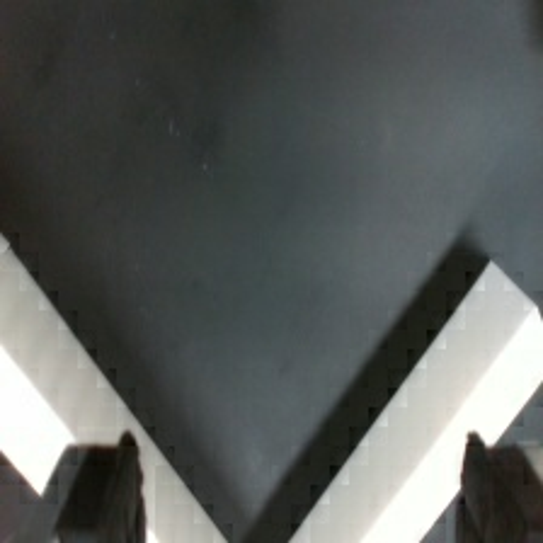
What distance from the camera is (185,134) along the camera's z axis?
6.05 inches

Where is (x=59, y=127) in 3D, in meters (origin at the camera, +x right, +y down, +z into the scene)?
(-0.082, -0.030, 0.147)

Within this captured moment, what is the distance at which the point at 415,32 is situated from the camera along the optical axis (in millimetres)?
157

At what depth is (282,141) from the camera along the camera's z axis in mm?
160

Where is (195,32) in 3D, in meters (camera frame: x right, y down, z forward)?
(-0.031, -0.050, 0.146)

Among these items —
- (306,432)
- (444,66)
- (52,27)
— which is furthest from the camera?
(306,432)

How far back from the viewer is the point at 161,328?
170 millimetres

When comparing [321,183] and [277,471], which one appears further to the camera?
[277,471]

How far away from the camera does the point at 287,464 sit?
19.3 centimetres

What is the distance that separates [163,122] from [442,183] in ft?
0.397

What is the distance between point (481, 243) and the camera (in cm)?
18.0

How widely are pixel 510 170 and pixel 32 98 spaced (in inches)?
7.88

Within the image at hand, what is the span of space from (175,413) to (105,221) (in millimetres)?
58

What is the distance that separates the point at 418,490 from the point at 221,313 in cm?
9.6

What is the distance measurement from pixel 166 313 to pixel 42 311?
4.8 cm

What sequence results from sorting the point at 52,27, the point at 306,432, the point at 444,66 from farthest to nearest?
the point at 306,432 → the point at 444,66 → the point at 52,27

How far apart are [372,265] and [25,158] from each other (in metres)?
0.145

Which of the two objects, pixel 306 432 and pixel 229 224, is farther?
pixel 306 432

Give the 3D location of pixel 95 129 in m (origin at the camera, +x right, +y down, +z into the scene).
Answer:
(-0.069, -0.030, 0.149)

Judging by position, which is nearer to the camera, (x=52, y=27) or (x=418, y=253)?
(x=52, y=27)

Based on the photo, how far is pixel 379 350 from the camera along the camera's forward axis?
0.610ft

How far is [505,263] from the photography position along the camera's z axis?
0.184 metres

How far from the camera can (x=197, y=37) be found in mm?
147
